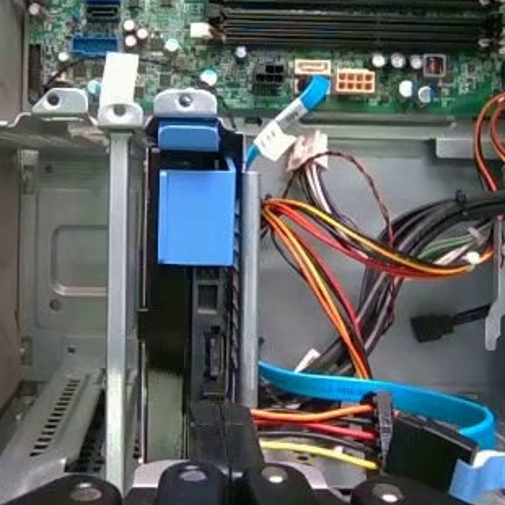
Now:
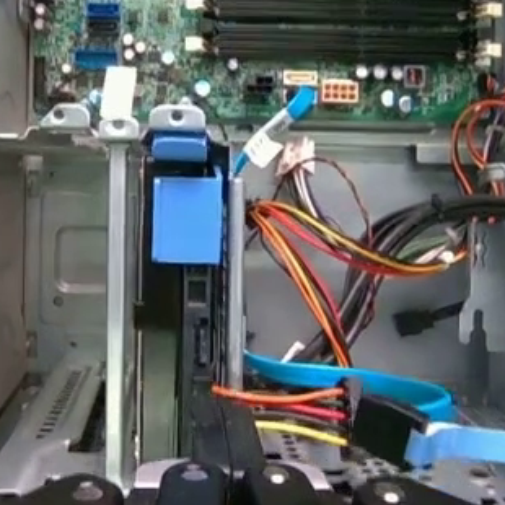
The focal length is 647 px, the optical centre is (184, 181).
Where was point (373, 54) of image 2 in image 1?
[390, 42]
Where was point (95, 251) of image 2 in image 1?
[95, 252]
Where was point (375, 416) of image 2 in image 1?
[412, 441]
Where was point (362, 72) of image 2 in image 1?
[379, 61]
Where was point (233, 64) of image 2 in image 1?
[242, 52]
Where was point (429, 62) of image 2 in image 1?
[449, 51]
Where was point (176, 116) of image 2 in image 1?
[184, 101]
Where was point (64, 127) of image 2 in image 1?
[59, 114]
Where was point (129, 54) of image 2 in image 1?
[130, 41]
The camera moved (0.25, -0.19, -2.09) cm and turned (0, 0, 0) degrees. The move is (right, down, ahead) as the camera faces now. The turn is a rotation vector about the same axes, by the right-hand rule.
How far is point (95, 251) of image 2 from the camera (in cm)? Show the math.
Match in image 1: (95, 252)
Lens distortion: small
With the camera's turn undone = (95, 252) rotated by (0, 0, 0) degrees = (95, 252)
Parallax in y = 252 - 251 = 1 px, too small to triangulate
Depth by eye ~ 35.4 cm
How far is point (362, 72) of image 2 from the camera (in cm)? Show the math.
Match in image 1: (379, 61)
Lens distortion: small
With the camera's turn undone = (379, 61) rotated by (0, 0, 0) degrees = (379, 61)
Parallax in x = 379 - 362 = 17 px
Pixels from centre = 379 - 184 = 195 px
Depth = (focal length * move right - pixels from centre * move ahead) / parallax = (647 * 0.25 - 195 * (-2.09)) / 17 = (161.75 - (-407.55)) / 17 = 569.3 / 17 = 33.5 cm
